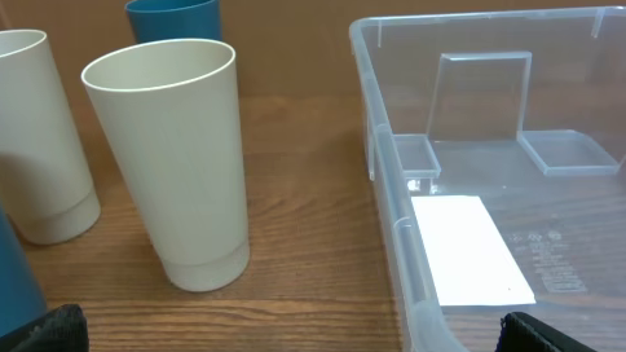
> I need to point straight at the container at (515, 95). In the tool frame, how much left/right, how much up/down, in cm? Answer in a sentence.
Move 22.5 cm to the right and 4.0 cm down.
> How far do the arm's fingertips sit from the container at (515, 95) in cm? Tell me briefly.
About 42.1 cm from the container at (515, 95).
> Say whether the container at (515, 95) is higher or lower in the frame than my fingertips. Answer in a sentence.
In the frame, the container at (515, 95) appears higher than the fingertips.
